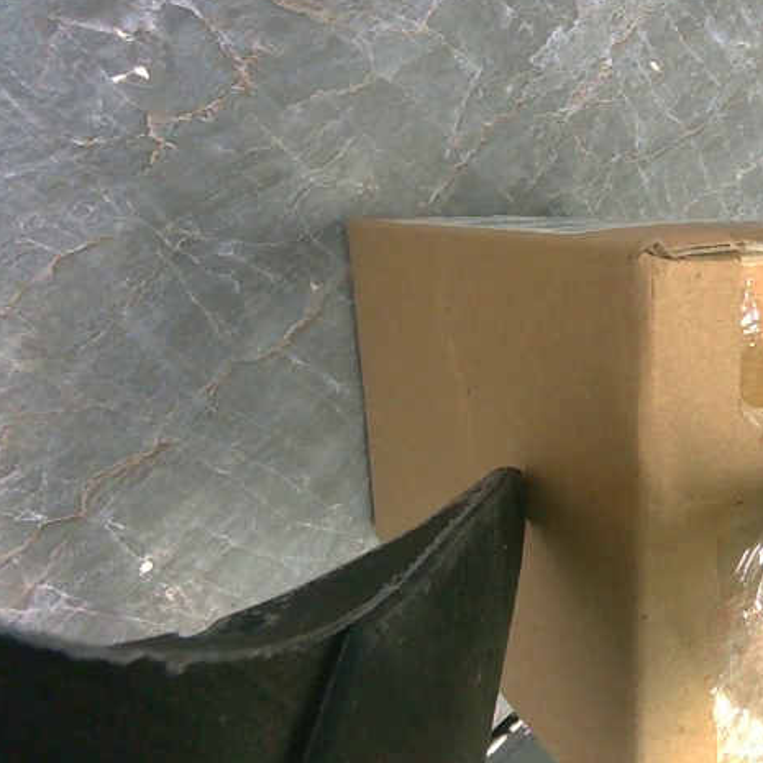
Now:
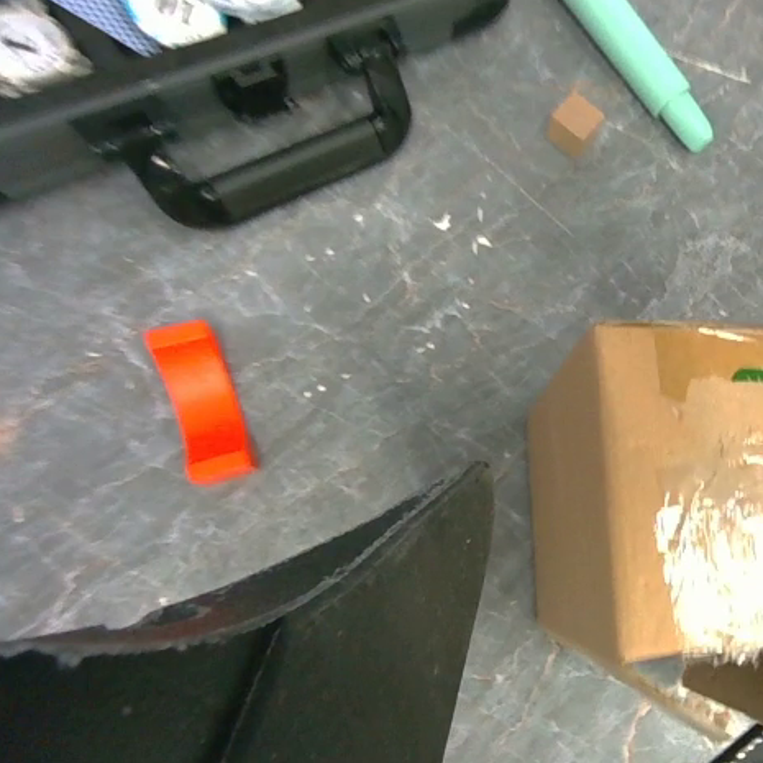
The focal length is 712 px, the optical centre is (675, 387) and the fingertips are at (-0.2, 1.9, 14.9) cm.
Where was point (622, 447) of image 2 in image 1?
[664, 517]
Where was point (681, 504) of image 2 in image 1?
[740, 596]
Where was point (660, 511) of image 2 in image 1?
[712, 611]
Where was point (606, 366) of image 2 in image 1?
[655, 358]
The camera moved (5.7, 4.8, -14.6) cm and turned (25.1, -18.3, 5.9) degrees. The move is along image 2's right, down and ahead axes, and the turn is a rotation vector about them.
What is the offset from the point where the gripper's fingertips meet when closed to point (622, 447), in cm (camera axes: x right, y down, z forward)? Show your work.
Match in image 1: (664, 517)
Lens distortion: small
Corrected for the turn = (664, 517) rotated by (-25.1, 18.3, -5.9) degrees = (963, 903)
Disparity in y = 903 − 447 = 456 px
Pixels from centre = 903 − 387 = 516 px
Depth = (focal length × move down − pixels from centre × move ahead) / disparity = (712 × 4.8 − 516 × (-14.6)) / 456 = (3417.6 − (-7533.6)) / 456 = 10951.2 / 456 = 24.0 cm
Right of the camera = (x − centre x) × depth / focal length = (622 − 675) × 24.0 / 712 = -1.8 cm
Down from the camera = (y − centre y) × depth / focal length = (447 − 387) × 24.0 / 712 = 2.0 cm
From the fingertips = (right, down, depth) − fingertips = (-1.8, 2.0, 24.0) − (-0.2, 1.9, 14.9) = (-1.6, 0.1, 9.1) cm
Between the fingers? no
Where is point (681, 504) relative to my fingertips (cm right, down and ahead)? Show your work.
Match in image 1: (740, 596)
Lens distortion: small
Corrected for the turn = (740, 596) rotated by (-25.1, 18.3, -5.9) degrees = (1100, 1044)
Disparity in y = 1044 − 504 = 540 px
Pixels from centre = 1044 − 387 = 657 px
Depth = (focal length × move down − pixels from centre × move ahead) / disparity = (712 × 4.8 − 657 × (-14.6)) / 540 = (3417.6 − (-9592.2)) / 540 = 13009.8 / 540 = 24.1 cm
Right of the camera = (x − centre x) × depth / focal length = (681 − 675) × 24.1 / 712 = 0.2 cm
Down from the camera = (y − centre y) × depth / focal length = (504 − 387) × 24.1 / 712 = 4.0 cm
From the fingertips = (right, down, depth) − fingertips = (0.2, 4.0, 24.1) − (-0.2, 1.9, 14.9) = (0.4, 2.1, 9.2) cm
Between the fingers? no
